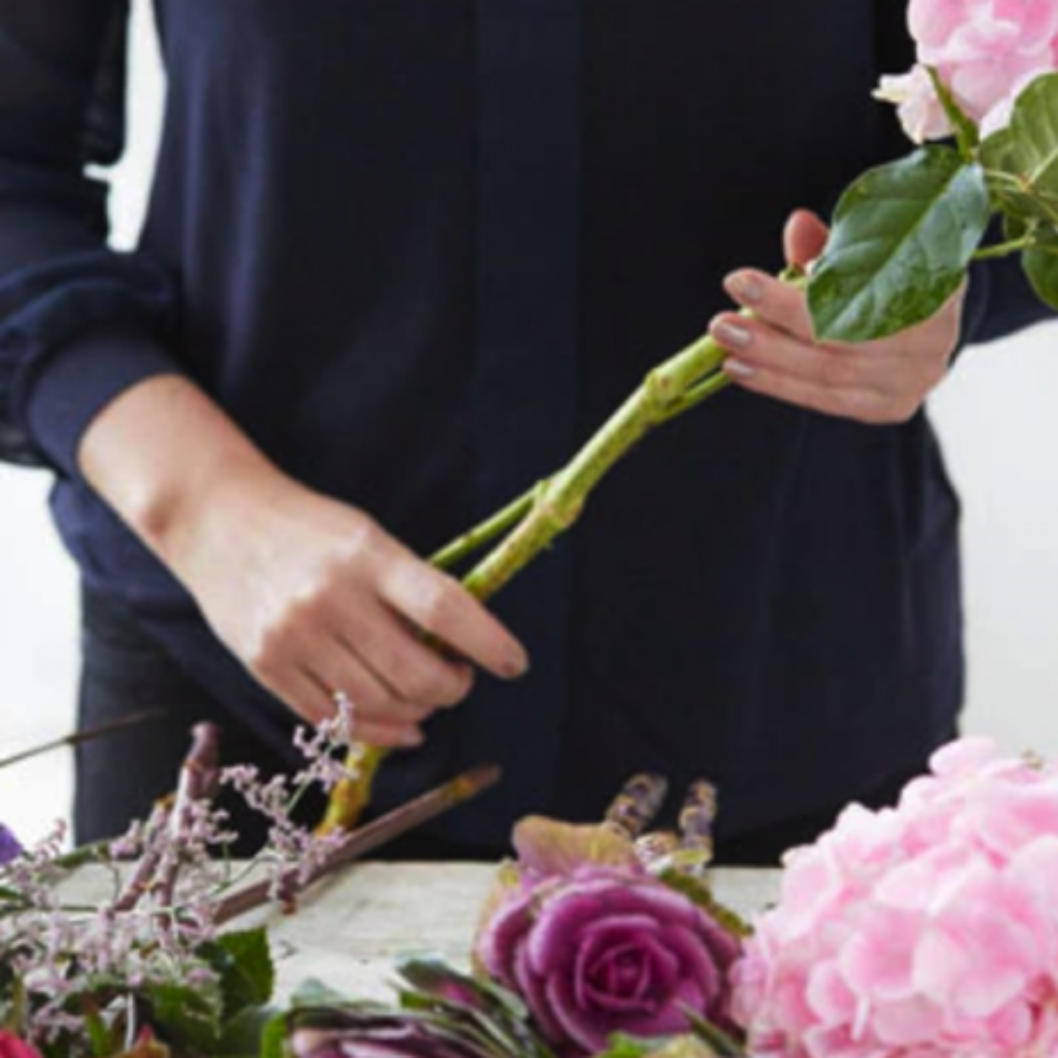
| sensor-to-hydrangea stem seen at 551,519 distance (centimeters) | 187 |
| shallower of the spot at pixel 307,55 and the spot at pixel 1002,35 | spot at pixel 1002,35 |
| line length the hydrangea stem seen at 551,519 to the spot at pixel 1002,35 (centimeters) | 38 |
